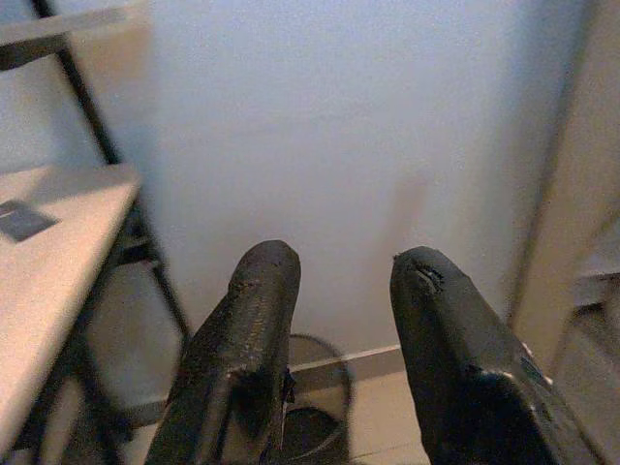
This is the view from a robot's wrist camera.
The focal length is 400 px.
quick check: the wastebasket at (316,407) or the spot at (238,64) closer to cam? The nearer one is the spot at (238,64).
quick check: the spot at (341,24) or the spot at (266,274) closer to cam? The nearer one is the spot at (266,274).
quick check: the spot at (23,316) or the spot at (511,291) closer to cam? The nearer one is the spot at (23,316).
quick check: the spot at (142,385) or the spot at (323,22) closer to cam? The nearer one is the spot at (323,22).
Compute the norm of the vector from the spot at (23,316) to the wastebasket at (316,407). (in inches) ~27.6 inches
In the actual world, the spot at (266,274) is how far from the spot at (341,24)? (in inches) Roughly 21.5 inches in a straight line.
